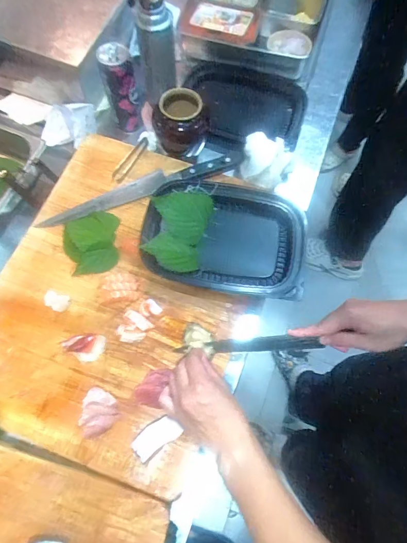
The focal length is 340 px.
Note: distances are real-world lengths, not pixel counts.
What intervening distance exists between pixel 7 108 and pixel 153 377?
60.9cm

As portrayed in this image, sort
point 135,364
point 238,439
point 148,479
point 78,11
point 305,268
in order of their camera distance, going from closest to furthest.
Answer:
point 238,439 → point 148,479 → point 135,364 → point 78,11 → point 305,268

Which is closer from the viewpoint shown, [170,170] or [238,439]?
[238,439]

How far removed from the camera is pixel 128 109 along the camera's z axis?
62.2 centimetres

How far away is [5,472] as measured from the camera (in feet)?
1.436

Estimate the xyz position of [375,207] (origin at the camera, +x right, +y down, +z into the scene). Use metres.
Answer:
(0.726, -0.268, 1.444)

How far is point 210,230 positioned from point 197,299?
115 mm

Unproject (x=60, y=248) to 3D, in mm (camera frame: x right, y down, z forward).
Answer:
(-228, -37, 545)

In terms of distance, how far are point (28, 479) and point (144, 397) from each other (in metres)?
0.174

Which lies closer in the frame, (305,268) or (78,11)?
(78,11)

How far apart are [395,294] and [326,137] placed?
104.7cm

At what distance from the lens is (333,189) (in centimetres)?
146.3

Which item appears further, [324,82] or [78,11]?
[324,82]

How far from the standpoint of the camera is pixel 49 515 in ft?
1.381

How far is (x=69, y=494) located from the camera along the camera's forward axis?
1.407 ft

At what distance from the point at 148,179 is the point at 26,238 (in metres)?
0.219

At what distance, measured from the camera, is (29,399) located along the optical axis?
469 mm

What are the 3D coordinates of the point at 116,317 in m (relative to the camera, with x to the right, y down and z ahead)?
(-0.130, 0.069, 0.514)

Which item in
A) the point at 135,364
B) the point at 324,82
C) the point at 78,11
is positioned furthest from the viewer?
the point at 324,82

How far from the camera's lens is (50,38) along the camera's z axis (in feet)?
1.855

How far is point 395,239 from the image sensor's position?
58.47 inches

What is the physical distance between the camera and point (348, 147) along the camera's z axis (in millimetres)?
1556

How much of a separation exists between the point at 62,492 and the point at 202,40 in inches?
31.06
